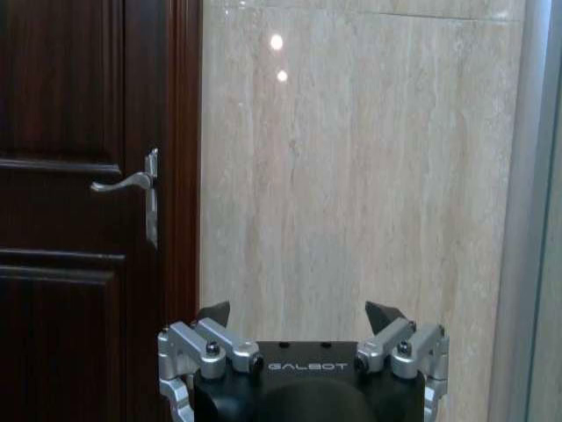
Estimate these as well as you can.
(1) I'm checking: the spot at 44,54 further than 80 cm from the camera? (Y/N)
Solution: N.
(2) Is the spot at 410,286 set back farther from the camera than the spot at 104,46? (Y/N)
Solution: N.
(3) From the viewpoint of this shot, is the spot at 215,207 under 100 cm away? (Y/N)
Solution: Y.
(4) Tell me the distance from the viewpoint to the spot at 4,357. Give it in cm. Just the number.
Solution: 61.2
(5) Range to the spot at 259,127 in cm? Just the number.
Solution: 47.0
(6) How far from the camera would you say the spot at 457,337 is in cm? Just the number.
Solution: 49.1
(7) Distance between the spot at 4,357 and the spot at 259,127 please
Give it in cm. Just the number.
Solution: 67.7
